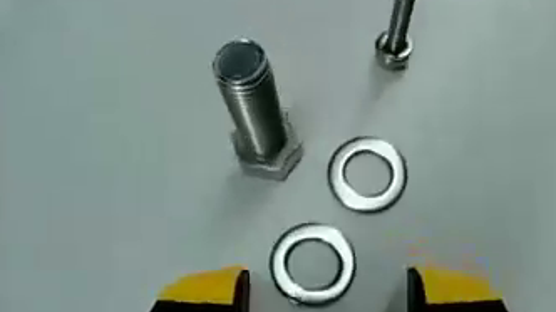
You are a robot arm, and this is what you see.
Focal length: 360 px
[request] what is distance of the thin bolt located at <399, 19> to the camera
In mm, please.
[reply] 163
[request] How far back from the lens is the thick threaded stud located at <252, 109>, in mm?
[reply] 120
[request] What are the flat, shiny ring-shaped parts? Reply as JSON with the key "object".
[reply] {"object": "washers"}
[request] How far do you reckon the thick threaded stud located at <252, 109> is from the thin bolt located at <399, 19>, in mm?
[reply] 86
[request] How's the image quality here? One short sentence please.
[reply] It's a bit soft and low-res, but the parts are still easy to make out.
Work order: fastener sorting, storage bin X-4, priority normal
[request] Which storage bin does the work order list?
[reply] Bin X-4
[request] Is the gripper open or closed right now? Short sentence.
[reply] The gripper is open, with a gap between its fingers.
